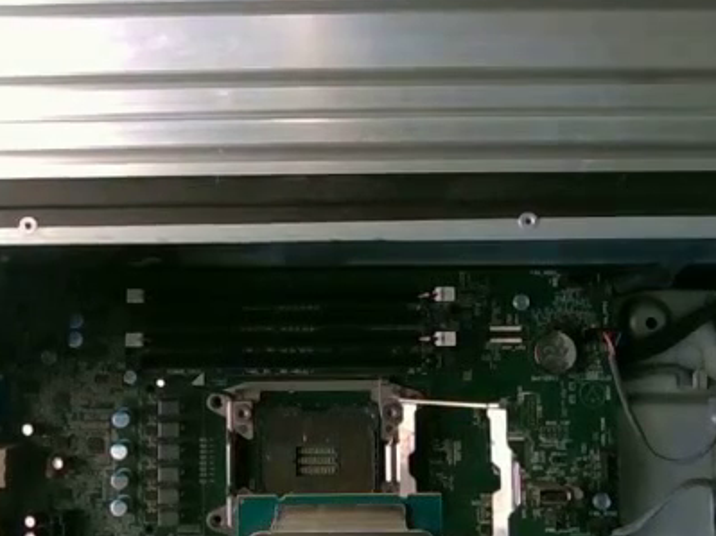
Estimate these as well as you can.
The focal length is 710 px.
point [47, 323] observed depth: 33.1 cm.
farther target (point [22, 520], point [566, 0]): Point [566, 0].
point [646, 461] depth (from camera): 35.6 cm.
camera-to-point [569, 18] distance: 38.6 cm.
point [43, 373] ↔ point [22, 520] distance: 6.9 cm.
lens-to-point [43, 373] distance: 32.8 cm.
